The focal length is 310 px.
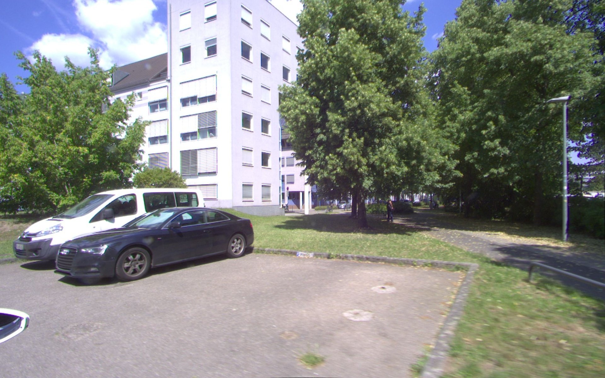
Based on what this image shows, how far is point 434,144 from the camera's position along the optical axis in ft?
38.5

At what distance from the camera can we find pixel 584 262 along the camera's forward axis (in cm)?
720

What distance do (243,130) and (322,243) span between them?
64.2 ft

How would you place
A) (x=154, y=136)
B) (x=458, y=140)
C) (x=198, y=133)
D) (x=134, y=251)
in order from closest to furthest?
(x=134, y=251) → (x=458, y=140) → (x=198, y=133) → (x=154, y=136)

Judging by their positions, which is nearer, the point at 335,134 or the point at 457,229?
the point at 335,134

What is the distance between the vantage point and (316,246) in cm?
922

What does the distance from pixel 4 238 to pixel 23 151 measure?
13.1 feet

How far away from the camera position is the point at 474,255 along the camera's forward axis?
7.71 meters

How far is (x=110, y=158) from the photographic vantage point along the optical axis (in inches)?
591

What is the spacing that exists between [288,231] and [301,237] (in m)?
2.95

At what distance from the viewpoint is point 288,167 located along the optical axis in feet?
181

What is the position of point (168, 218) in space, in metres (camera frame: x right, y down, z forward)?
(-2.97, 0.50, 6.83)

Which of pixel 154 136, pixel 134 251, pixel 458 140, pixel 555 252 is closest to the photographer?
pixel 134 251

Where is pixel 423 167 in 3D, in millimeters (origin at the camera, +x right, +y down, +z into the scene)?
(4383, -949, 11282)

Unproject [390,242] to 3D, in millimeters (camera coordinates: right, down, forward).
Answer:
(2881, 1524, 10216)

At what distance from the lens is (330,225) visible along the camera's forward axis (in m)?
18.0

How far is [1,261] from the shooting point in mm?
8013

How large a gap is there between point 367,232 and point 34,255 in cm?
1128

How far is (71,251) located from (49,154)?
1059 centimetres

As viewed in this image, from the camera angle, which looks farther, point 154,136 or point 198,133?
point 154,136

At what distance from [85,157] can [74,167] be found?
0.73m

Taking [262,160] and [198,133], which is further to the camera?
[262,160]

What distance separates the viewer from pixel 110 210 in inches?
318
